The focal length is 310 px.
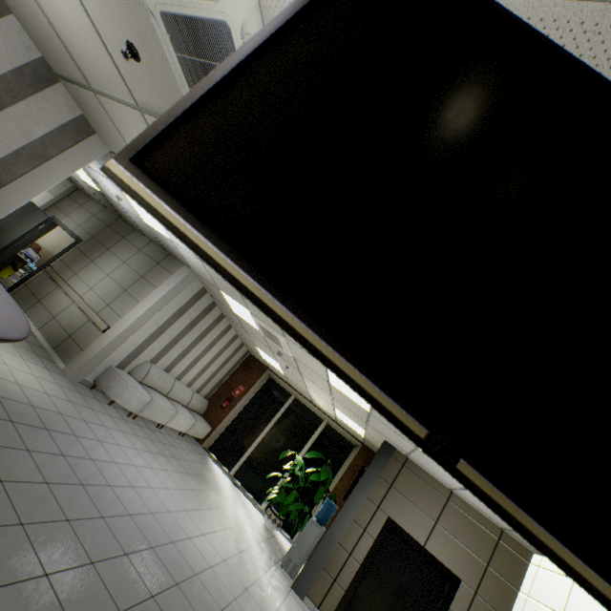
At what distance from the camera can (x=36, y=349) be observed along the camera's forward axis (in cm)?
611

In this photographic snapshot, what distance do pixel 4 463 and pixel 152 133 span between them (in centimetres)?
405

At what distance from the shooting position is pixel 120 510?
378cm

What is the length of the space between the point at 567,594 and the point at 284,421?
7309 millimetres

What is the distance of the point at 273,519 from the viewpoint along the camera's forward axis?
7.77 meters

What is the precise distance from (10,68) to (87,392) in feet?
17.6

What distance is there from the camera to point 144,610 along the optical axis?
2787 mm

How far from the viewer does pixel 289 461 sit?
29.1ft

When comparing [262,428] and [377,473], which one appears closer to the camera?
[377,473]

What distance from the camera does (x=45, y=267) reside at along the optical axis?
26.1 feet

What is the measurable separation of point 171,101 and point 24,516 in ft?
12.5

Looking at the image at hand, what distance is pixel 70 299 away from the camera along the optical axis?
7.27 meters

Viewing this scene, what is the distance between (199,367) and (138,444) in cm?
349

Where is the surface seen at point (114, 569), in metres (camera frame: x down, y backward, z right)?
(2.52, -2.92, -1.83)

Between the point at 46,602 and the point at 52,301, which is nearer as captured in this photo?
the point at 46,602

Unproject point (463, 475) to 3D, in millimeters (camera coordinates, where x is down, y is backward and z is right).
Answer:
(273, -489, 253)

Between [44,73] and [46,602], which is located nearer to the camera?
[46,602]

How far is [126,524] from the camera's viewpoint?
11.9 ft

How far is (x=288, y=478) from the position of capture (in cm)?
863

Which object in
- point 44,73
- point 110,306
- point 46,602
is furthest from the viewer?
point 110,306

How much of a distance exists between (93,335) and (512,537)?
9320 millimetres

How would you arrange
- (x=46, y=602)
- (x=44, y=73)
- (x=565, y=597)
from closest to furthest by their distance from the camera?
(x=46, y=602)
(x=44, y=73)
(x=565, y=597)

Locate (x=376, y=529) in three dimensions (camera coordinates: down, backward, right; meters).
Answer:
(4.46, -6.09, 1.42)
